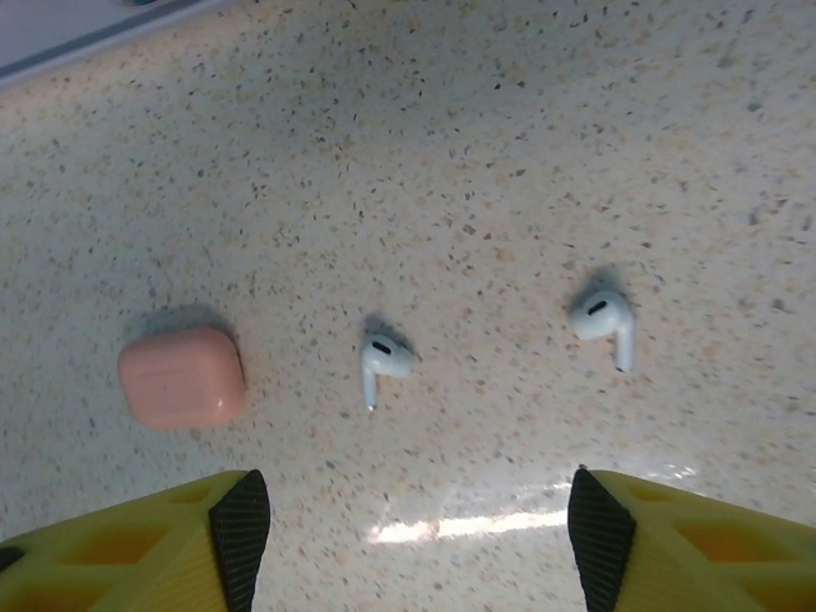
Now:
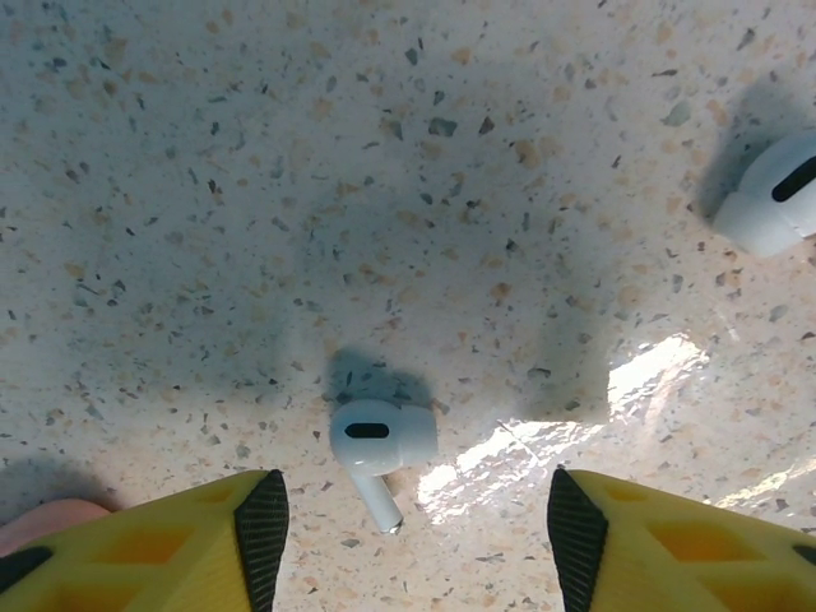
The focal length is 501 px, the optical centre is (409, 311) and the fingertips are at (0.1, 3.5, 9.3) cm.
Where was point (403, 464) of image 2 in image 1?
[391, 373]
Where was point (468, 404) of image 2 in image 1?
[435, 361]
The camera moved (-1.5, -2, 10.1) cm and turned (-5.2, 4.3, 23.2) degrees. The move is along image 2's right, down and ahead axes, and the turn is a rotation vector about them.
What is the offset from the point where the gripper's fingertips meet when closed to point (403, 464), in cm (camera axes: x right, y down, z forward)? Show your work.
In image 1: (391, 373)
Lens distortion: small
With the camera's turn undone = (391, 373) rotated by (5.2, -4.3, -23.2) degrees = (371, 338)
Disparity in y = 338 - 464 = -126 px
Pixels from centre = 338 - 311 = 27 px
Depth = (focal length * move down - pixels from centre * move ahead) / disparity = (501 * (-2) - 27 * 10.1) / (-126) = (-1002 - 272.7) / (-126) = -1274.7 / (-126) = 10.1 cm
Right of the camera = (x - centre x) * depth / focal length = (403 - 409) * 10.1 / 501 = -0.1 cm
Down from the camera = (y - centre y) * depth / focal length = (464 - 311) * 10.1 / 501 = 3.1 cm
Offset = (right, down, depth) - fingertips = (-0.1, 3.1, 10.1) - (0.1, 3.5, 9.3) = (-0.2, -0.4, 0.8) cm
Is that point where the fingertips would close? maybe
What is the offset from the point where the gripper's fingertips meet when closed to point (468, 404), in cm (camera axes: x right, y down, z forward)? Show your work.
In image 1: (435, 361)
Lens distortion: small
With the camera's turn undone = (435, 361) rotated by (5.2, -4.3, -23.2) degrees = (407, 310)
Disparity in y = 310 - 404 = -94 px
Pixels from centre = 310 - 311 = -1 px
Depth = (focal length * move down - pixels from centre * move ahead) / disparity = (501 * (-2) - (-1) * 10.1) / (-94) = (-1002 - (-10.1)) / (-94) = -991.9 / (-94) = 10.6 cm
Right of the camera = (x - centre x) * depth / focal length = (468 - 409) * 10.6 / 501 = 1.2 cm
Down from the camera = (y - centre y) * depth / focal length = (404 - 311) * 10.6 / 501 = 2.0 cm
Offset = (right, down, depth) - fingertips = (1.2, 2.0, 10.6) - (0.1, 3.5, 9.3) = (1.1, -1.5, 1.3) cm
Is that point where the fingertips would close? no
